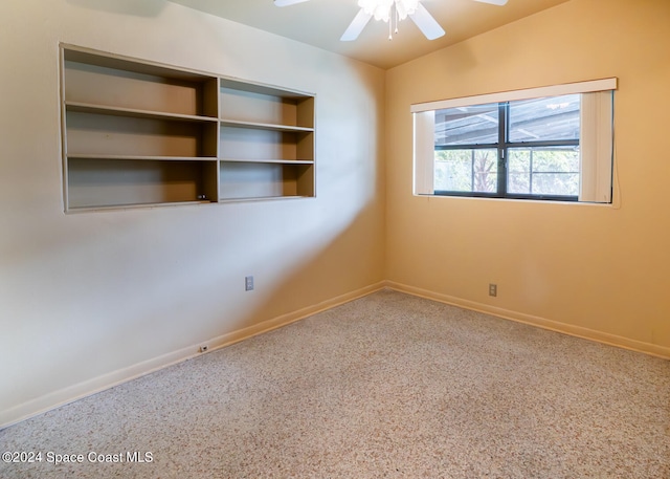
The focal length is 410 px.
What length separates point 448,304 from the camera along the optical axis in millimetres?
4223

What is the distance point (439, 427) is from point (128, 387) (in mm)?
1918

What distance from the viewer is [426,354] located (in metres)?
3.04

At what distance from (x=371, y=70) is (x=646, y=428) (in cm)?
380

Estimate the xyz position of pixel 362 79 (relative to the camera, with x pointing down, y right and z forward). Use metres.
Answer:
(-1.68, 0.29, 4.30)

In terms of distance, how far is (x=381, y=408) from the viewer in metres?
2.33

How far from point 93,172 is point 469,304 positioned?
11.3 ft

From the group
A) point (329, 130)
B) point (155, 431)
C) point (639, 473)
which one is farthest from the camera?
point (329, 130)

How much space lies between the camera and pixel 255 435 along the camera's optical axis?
2.09 metres

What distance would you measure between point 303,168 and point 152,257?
167 centimetres

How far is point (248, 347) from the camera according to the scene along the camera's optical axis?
10.5ft

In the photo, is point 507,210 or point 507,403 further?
point 507,210

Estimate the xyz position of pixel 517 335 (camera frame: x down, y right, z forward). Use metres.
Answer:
(0.80, 1.51, 3.38)

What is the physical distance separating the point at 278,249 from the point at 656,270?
2.93m

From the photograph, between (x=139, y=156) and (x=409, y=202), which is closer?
(x=139, y=156)

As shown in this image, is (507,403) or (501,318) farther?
(501,318)

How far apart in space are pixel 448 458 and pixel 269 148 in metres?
2.81

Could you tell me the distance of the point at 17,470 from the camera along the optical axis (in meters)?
1.84

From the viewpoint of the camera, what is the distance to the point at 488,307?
396cm

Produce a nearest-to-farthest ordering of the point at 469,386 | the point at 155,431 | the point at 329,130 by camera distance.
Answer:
the point at 155,431
the point at 469,386
the point at 329,130

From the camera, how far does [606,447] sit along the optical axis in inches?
78.2

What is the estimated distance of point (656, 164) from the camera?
2.96 meters

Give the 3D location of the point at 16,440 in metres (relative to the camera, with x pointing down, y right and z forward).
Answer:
(1.02, -1.61, 2.07)
